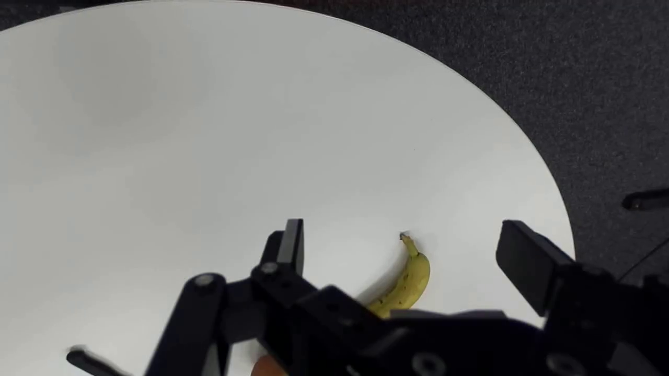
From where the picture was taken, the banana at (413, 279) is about 52.3 centimetres away.
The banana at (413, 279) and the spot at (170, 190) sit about 35.4 centimetres from each other.
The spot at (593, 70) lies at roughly 124.0 centimetres from the camera.
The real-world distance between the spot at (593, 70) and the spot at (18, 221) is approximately 158.6 centimetres.
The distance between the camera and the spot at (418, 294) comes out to 53.0 centimetres.
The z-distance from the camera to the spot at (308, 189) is 47.4 centimetres.
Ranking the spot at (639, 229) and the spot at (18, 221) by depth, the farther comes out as the spot at (639, 229).
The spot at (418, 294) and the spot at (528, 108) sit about 102.5 centimetres from each other.
